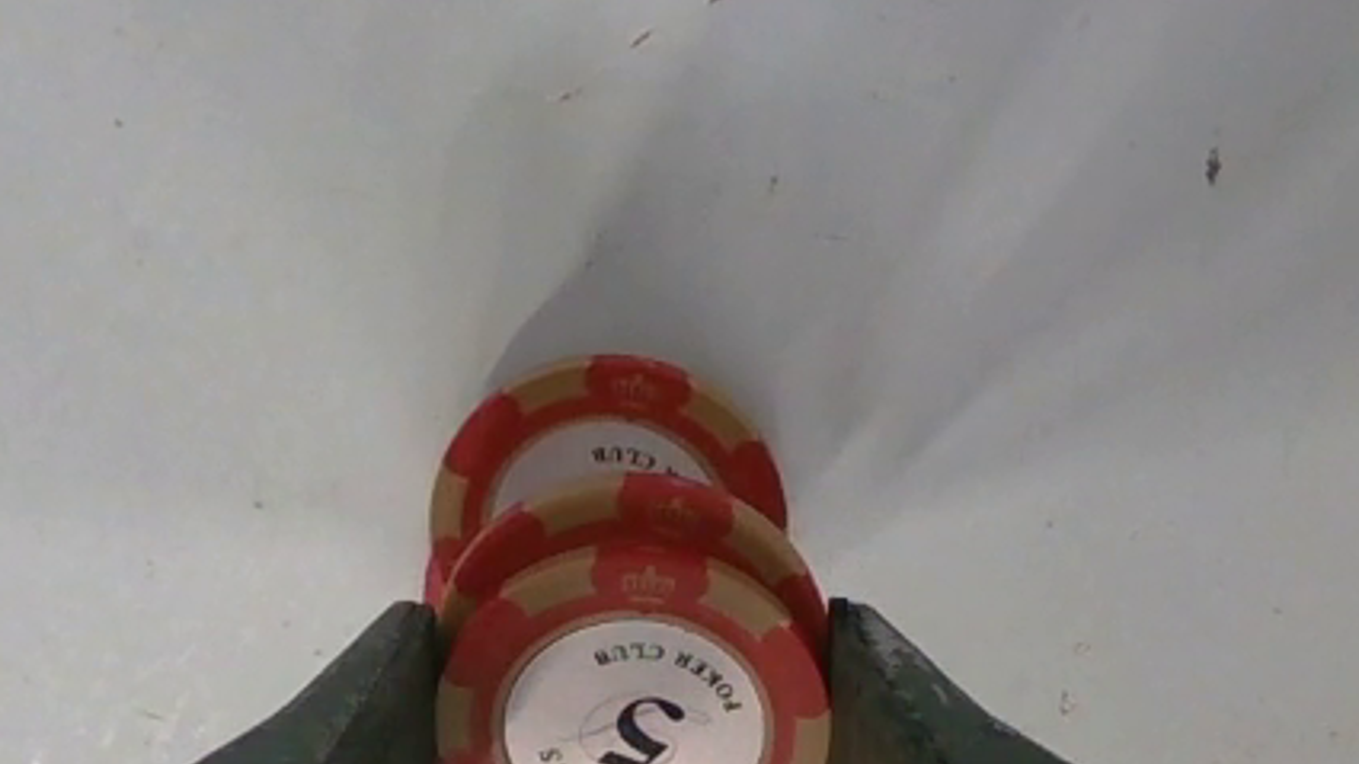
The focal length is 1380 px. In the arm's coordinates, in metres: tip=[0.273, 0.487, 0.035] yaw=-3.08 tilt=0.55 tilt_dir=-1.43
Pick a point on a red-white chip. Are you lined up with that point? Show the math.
Red-white chip: pixel (634, 688)
Spot straight below the gripper: (636, 627)
Error right in the picture ≈ 0.001 m
Error up in the picture ≈ 0.003 m
Picture right, in the arm's axes = (cos(yaw), sin(yaw)) = (cos(-3.08), sin(-3.08)) = (-0.998, -0.062)
Picture up, in the arm's axes = (-sin(yaw), cos(yaw)) = (0.062, -0.998)
Move = error right × picture right + error up × picture up = 0.001 × (-0.998, -0.062) + 0.003 × (0.062, -0.998) = (-0.001, -0.003) m
New position = tip + move = (0.273, 0.487) + (-0.001, -0.003) = (0.272, 0.484) m
Length of the move = √((-0.001)² + (-0.003)²) = 0.003 m
Lined up (within 0.02 m)? 0.003 < 0.02, so yes
